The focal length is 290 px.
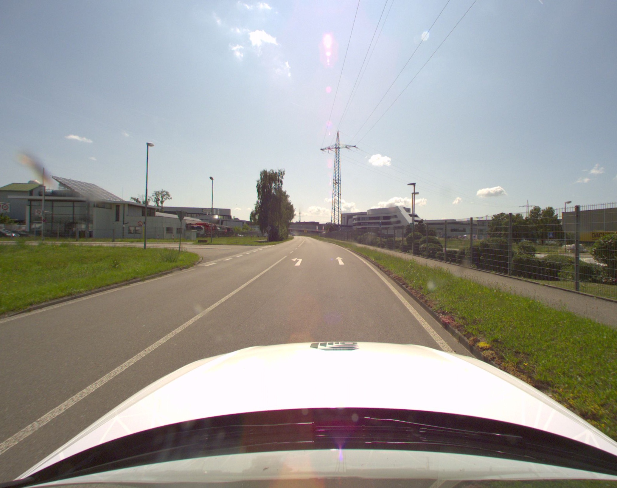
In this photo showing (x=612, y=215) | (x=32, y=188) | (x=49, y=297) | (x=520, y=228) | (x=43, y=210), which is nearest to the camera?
(x=612, y=215)

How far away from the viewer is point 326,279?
9.64m

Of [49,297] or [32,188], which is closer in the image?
[49,297]

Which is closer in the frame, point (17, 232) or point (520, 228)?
point (520, 228)

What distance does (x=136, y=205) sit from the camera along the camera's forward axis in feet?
190

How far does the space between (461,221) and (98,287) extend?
13.5 m

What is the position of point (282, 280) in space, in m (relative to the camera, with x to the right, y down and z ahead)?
(-0.81, 1.18, 9.82)

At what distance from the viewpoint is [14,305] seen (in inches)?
249

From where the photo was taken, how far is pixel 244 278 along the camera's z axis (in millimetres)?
10397

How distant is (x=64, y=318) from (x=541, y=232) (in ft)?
37.6

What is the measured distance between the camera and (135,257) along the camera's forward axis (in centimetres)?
1922

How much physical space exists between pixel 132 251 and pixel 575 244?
79.0 ft

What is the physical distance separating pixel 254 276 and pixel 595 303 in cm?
953

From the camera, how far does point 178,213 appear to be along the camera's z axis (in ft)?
66.4

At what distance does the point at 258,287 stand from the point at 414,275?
467 cm

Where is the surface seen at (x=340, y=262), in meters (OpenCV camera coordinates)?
(1.78, 0.95, 15.48)

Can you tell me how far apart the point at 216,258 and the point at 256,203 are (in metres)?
39.1

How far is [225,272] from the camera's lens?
12251 millimetres

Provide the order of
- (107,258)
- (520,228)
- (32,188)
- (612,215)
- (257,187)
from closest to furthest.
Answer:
(612,215)
(520,228)
(107,258)
(257,187)
(32,188)

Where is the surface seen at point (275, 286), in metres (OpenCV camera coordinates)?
(-0.93, 1.23, 8.69)

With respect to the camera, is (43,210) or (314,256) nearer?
(314,256)

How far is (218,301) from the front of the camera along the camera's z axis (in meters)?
6.89

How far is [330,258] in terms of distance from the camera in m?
18.3
